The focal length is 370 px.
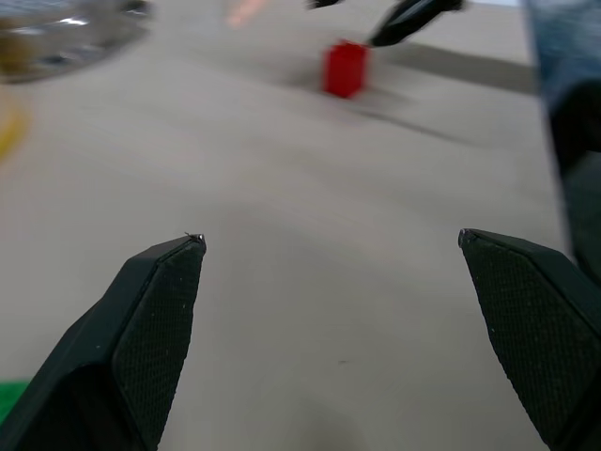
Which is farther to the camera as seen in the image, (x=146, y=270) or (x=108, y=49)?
(x=108, y=49)

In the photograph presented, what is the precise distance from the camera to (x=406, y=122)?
1.003 ft

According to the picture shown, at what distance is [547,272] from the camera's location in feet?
0.228

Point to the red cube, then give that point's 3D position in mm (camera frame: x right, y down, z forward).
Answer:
(345, 67), at (37, -133, 307)

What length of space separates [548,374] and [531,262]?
21 mm

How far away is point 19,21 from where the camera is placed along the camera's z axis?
0.321m

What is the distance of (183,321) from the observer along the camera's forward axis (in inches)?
3.34

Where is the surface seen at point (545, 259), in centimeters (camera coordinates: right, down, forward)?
(4.9, 0.7, 7.3)

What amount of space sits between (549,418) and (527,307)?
0.066 ft

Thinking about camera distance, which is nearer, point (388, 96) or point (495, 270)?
point (495, 270)

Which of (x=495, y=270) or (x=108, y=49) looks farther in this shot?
(x=108, y=49)

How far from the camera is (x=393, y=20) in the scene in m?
0.287

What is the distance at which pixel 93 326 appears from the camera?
61 millimetres

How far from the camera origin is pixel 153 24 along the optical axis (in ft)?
1.467

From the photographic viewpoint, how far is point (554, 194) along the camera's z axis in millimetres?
252

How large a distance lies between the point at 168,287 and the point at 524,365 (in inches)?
2.92

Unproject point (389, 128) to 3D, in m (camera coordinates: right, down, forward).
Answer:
(0.072, -0.080, 0.300)

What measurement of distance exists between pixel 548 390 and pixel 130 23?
1.607 feet
